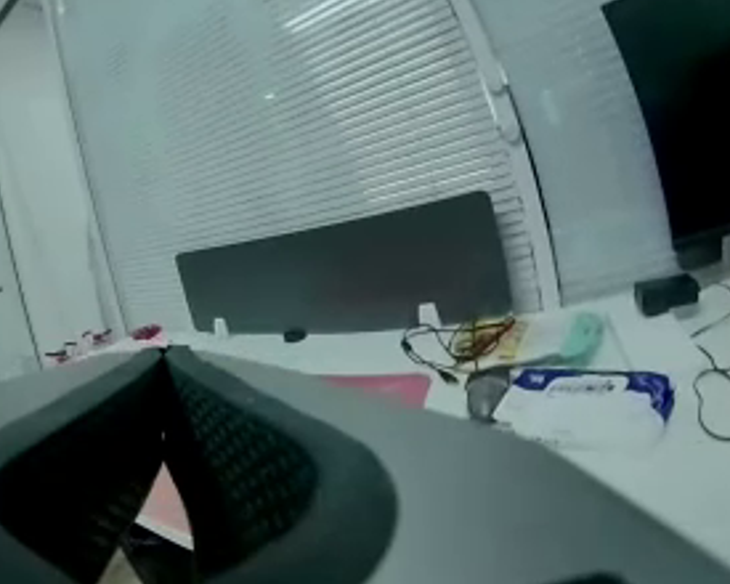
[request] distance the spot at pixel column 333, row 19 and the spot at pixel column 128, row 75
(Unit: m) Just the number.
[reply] 0.660
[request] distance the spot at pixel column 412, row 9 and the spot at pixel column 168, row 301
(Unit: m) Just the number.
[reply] 1.015
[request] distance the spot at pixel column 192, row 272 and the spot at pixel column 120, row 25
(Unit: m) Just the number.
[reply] 0.798
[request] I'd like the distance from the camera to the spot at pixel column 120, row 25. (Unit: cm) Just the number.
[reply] 85.2
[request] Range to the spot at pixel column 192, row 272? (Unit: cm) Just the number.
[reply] 102.1
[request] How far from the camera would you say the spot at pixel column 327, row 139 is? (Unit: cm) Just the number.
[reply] 83.7
